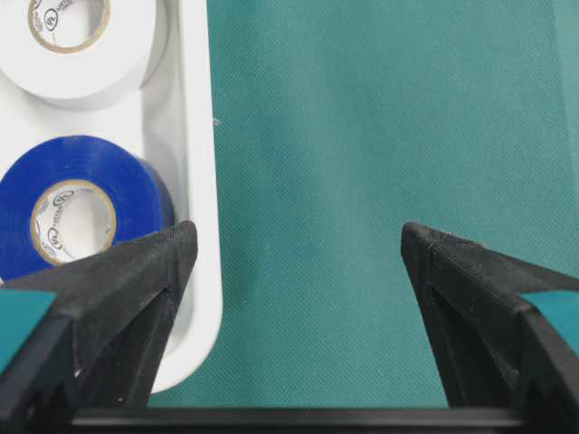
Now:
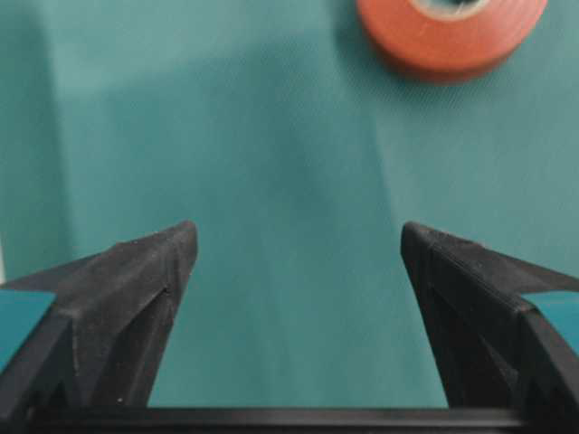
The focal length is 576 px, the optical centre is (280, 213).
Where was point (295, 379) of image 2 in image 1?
[446, 195]
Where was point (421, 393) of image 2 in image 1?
[564, 223]
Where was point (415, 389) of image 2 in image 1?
[559, 218]
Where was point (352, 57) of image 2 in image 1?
out of view
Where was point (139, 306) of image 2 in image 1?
on the gripper
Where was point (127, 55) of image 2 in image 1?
out of view
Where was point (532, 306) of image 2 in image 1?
on the gripper
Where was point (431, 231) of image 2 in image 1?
on the gripper
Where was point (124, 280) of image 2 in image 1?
on the gripper
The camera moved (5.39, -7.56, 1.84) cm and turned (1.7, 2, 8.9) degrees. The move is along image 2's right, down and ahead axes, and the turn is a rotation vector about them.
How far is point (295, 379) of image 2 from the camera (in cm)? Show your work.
In image 1: (446, 195)
Lens distortion: small
Corrected for the turn = (446, 195) rotated by (-1.7, -2, -8.9) degrees = (421, 188)
Disparity in y = 188 - 379 = -191 px
Pixels from centre = 188 - 213 = -25 px
Depth = (focal length * move down - pixels from centre * move ahead) / disparity = (576 * (-7.56) - (-25) * 1.84) / (-191) = (-4354.56 - (-46)) / (-191) = -4308.56 / (-191) = 22.6 cm
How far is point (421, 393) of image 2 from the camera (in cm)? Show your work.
In image 1: (564, 223)
Lens distortion: small
Corrected for the turn = (564, 223) rotated by (-1.7, -2, -8.9) degrees = (539, 198)
Disparity in y = 198 - 393 = -195 px
Pixels from centre = 198 - 213 = -15 px
Depth = (focal length * move down - pixels from centre * move ahead) / disparity = (576 * (-7.56) - (-15) * 1.84) / (-195) = (-4354.56 - (-27.6)) / (-195) = -4326.96 / (-195) = 22.2 cm
